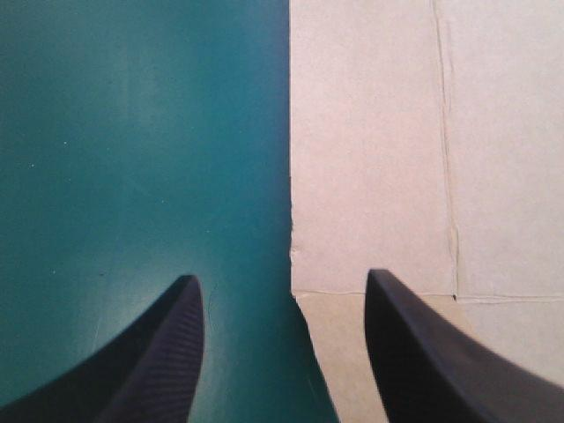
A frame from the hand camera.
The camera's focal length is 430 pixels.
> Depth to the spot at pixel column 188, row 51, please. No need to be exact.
12 in.
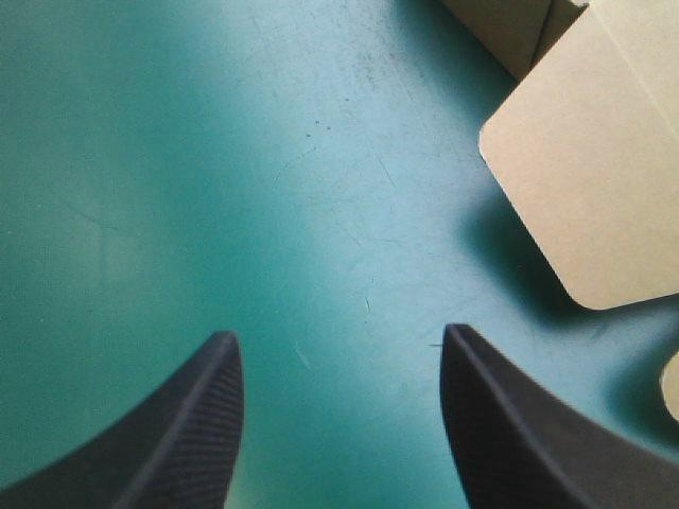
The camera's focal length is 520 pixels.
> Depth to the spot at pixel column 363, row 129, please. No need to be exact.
15 in.
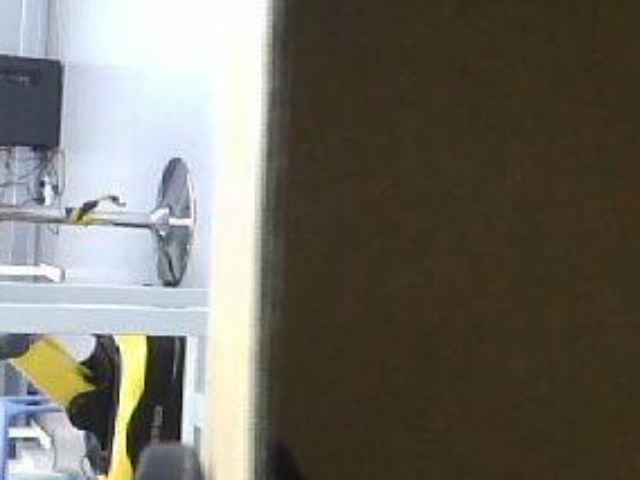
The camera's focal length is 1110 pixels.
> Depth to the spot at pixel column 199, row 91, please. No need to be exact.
139 in.
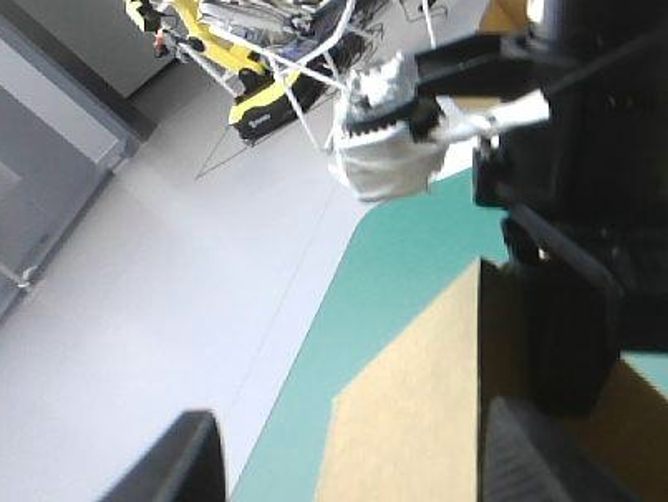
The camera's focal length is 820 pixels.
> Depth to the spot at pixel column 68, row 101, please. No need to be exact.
199 in.
